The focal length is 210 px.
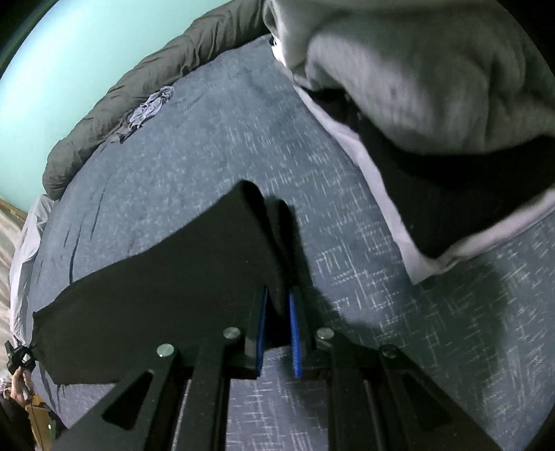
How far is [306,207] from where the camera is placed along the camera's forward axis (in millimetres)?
161

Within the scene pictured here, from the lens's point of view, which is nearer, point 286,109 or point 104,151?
point 286,109

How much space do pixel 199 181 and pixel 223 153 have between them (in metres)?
0.047

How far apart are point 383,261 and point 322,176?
8.5 cm

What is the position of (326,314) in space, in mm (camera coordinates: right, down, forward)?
(29, 46, 121)

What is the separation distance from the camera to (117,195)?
347 mm

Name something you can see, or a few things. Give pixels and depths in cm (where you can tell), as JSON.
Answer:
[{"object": "blue-grey bedsheet", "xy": [222, 139], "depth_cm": 26.5}, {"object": "small crumpled grey-blue cloth", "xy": [149, 108], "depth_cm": 54.0}, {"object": "black garment", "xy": [153, 278]}]

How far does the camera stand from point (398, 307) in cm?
10.5

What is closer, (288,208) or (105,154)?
(288,208)

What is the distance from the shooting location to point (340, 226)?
0.143 meters

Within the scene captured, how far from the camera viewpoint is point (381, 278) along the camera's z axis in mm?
117

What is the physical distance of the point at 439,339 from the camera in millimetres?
86

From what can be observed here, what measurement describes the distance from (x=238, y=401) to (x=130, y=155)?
572mm

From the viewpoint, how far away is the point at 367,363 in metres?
0.062

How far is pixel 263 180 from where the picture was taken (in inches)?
7.64

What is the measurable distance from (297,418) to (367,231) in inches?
5.08

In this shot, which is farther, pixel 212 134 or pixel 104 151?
pixel 104 151

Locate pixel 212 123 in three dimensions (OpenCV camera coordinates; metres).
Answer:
(-0.108, -0.189, 0.304)
